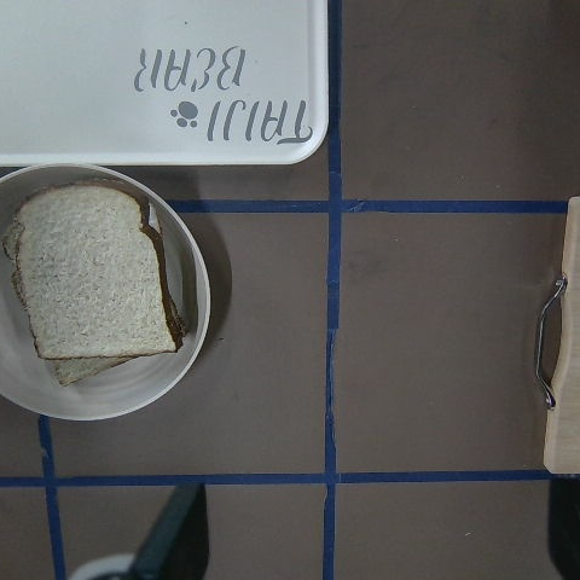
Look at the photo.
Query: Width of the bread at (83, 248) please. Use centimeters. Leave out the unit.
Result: 11.2
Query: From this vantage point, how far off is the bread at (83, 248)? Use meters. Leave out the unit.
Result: 0.417
